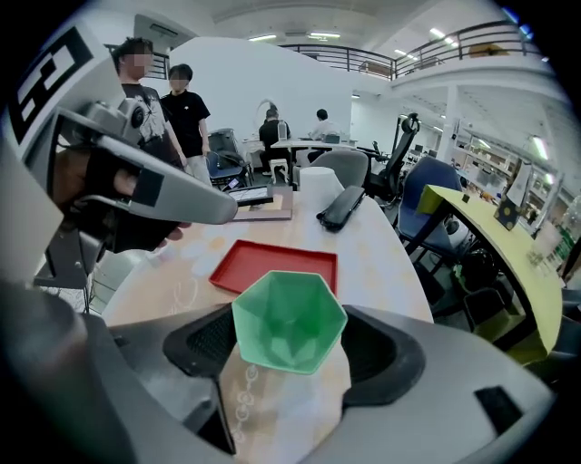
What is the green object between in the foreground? The green object is between the two black-padded jaws of the gripper.
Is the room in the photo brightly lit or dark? Brightly lit
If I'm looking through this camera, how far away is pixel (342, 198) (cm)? 31.0
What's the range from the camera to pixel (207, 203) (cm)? 8.2
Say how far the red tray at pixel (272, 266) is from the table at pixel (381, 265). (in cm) 19.5
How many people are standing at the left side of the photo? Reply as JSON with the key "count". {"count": 2}
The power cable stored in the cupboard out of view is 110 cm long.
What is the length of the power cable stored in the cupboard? 110 cm
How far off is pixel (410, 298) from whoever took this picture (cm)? 16.2
